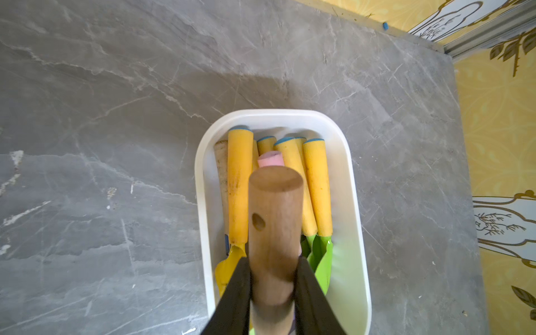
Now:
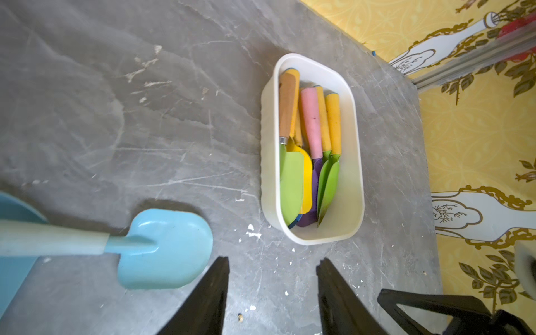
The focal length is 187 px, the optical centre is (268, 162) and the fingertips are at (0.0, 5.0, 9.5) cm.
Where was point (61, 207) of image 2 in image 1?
out of view
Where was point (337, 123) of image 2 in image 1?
[322, 189]
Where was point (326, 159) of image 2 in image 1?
[309, 250]
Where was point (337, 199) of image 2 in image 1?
[333, 290]
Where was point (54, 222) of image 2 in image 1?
out of view
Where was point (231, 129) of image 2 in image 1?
[162, 236]
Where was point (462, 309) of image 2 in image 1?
out of view
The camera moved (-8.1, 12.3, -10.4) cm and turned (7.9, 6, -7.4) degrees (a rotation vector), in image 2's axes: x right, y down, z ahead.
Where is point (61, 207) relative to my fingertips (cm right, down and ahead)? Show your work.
Same point in image 1: out of view, so can't triangulate
Depth by eye ≈ 17.3 cm
Right of the camera ≈ -19.2 cm
Down from the camera ≈ 3.9 cm
From the fingertips = (right, down, depth) - fingertips = (-19.2, 3.9, 17.3) - (0.0, 5.0, 9.5) = (-19.2, -1.1, 7.8) cm
Would the fingertips close on that exact spot? no
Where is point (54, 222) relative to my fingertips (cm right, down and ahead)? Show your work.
Same point in image 1: out of view, so can't triangulate
Depth by eye ≈ 16.9 cm
Right of the camera ≈ -19.5 cm
Down from the camera ≈ 5.1 cm
From the fingertips = (right, down, depth) - fingertips = (-19.5, 5.1, 16.9) - (0.0, 5.0, 9.5) = (-19.5, 0.1, 7.4) cm
Would the fingertips close on that exact spot? no
